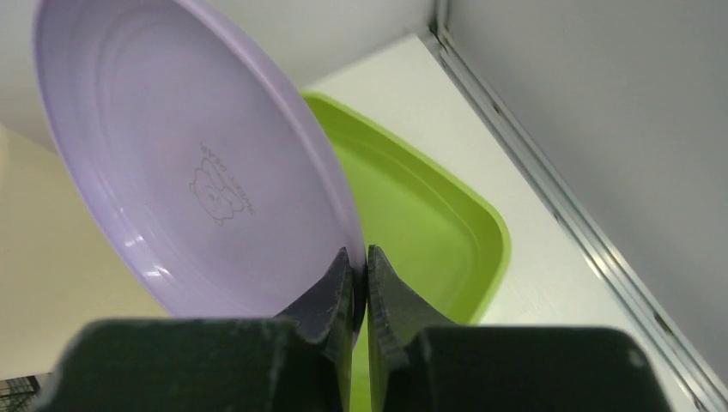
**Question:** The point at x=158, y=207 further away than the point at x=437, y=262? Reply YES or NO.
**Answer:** NO

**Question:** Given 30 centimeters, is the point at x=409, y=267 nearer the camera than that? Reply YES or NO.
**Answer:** NO

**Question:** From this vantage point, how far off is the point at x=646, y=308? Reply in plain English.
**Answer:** 42.5 centimeters, roughly.

